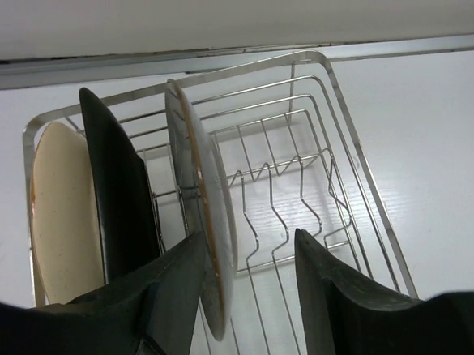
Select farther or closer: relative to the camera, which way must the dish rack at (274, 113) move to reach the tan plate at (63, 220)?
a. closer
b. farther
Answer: a.
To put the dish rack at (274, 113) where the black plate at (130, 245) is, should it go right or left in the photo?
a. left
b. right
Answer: a.
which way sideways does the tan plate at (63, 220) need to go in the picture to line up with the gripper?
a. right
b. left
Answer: a.
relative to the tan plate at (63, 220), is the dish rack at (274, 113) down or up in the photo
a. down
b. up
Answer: b.
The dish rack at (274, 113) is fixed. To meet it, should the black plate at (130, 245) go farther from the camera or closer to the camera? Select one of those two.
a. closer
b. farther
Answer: b.
